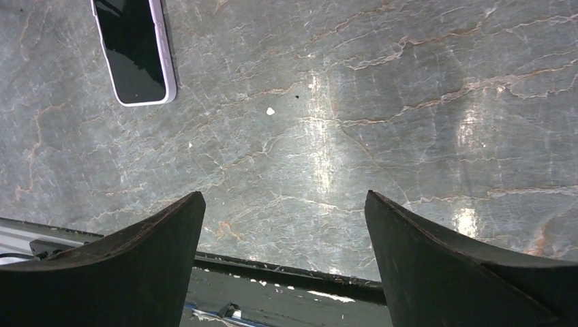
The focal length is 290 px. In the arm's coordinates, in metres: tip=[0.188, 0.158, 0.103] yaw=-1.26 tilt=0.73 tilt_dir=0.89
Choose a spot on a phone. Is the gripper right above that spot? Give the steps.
Phone: at (129, 18)
Spot straight below the gripper: (337, 154)
Offset right in the image ~ -0.193 m
Offset up in the image ~ 0.110 m
Image right, in the arm's axes = (cos(yaw), sin(yaw)) = (cos(-1.26), sin(-1.26)) = (0.306, -0.952)
Image up, in the arm's axes = (-sin(yaw), cos(yaw)) = (0.952, 0.306)
Move = offset right * image right + offset up * image up = -0.193 * (0.306, -0.952) + 0.110 * (0.952, 0.306) = (0.046, 0.217) m
Target = tip + move = (0.188, 0.158) + (0.046, 0.217) = (0.234, 0.375) m
Distance to move = sqrt(0.046**2 + 0.217**2) = 0.222 m
Lined up (within 0.02 m)? 0.222 >= 0.02, so no
